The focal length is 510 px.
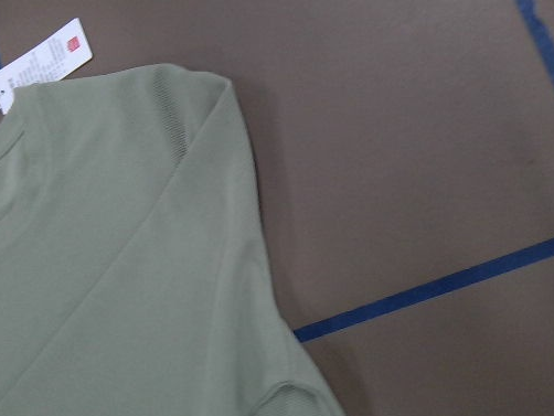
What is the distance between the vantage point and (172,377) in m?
0.38

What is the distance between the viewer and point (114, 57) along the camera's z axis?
1.372 feet

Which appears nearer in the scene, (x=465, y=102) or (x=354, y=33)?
(x=465, y=102)

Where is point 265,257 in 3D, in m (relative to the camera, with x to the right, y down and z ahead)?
(-0.008, 0.035, 0.358)

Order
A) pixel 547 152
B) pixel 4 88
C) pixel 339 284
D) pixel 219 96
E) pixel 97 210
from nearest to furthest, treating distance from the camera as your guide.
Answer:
1. pixel 547 152
2. pixel 339 284
3. pixel 219 96
4. pixel 97 210
5. pixel 4 88

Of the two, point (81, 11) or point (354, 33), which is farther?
point (81, 11)

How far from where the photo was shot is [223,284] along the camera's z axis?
36.2 centimetres

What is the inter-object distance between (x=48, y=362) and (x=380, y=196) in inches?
11.71

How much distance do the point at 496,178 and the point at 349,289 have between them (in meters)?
0.12

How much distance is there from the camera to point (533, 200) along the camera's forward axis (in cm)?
30.6

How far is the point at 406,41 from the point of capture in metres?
0.34

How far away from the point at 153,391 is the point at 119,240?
117mm

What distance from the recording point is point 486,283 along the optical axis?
0.31 meters

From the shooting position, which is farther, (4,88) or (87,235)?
(4,88)

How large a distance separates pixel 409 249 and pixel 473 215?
46mm

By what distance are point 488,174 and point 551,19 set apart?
0.338 ft

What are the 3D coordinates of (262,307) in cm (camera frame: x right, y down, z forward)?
(-1.0, 6.8, 35.4)

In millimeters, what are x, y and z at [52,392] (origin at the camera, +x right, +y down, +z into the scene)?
(-179, 147, 419)

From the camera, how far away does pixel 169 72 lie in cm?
39.6

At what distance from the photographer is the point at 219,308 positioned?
1.187 feet

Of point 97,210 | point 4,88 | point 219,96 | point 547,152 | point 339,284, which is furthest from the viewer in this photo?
point 4,88

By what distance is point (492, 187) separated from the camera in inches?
12.38

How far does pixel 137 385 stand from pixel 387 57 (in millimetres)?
302
